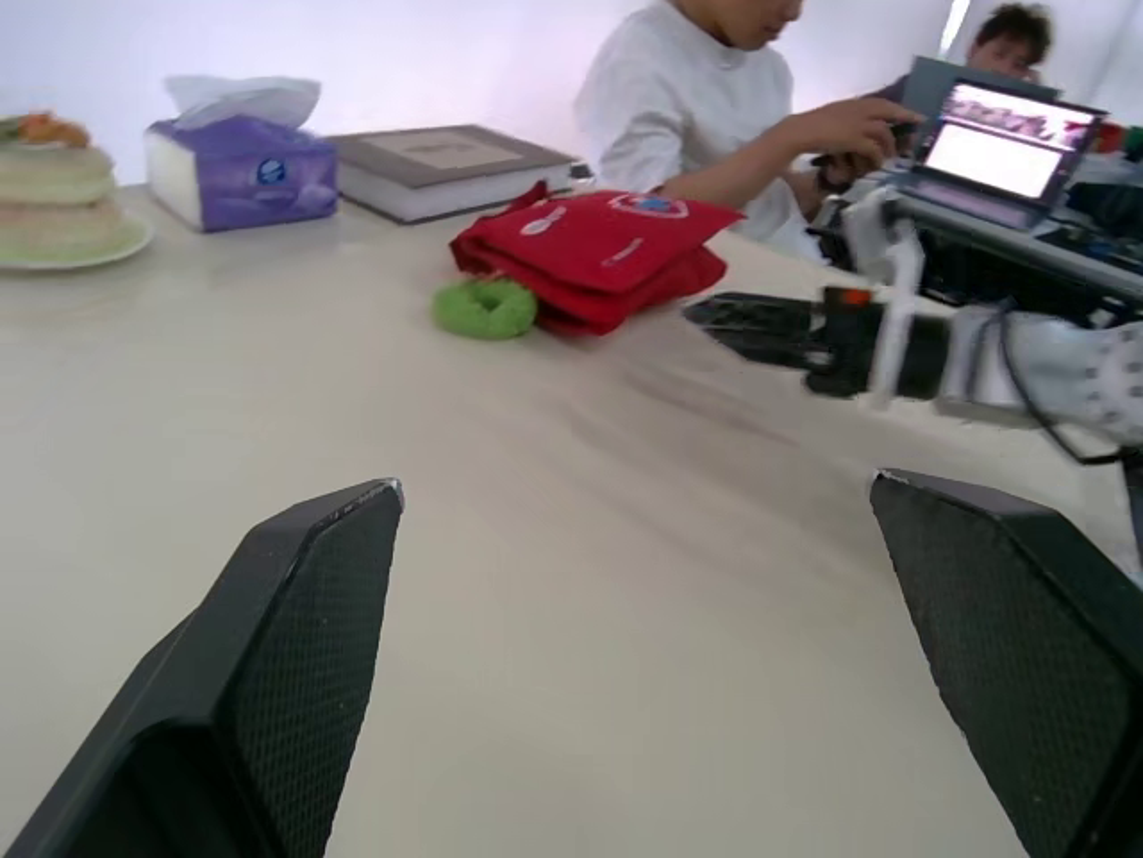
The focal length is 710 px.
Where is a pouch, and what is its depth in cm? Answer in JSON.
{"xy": [599, 249], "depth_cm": 49.6}
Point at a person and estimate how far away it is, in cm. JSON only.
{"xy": [715, 90], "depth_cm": 105.6}
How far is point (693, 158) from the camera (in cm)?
105.9
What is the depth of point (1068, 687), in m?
0.06
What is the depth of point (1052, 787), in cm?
6.7
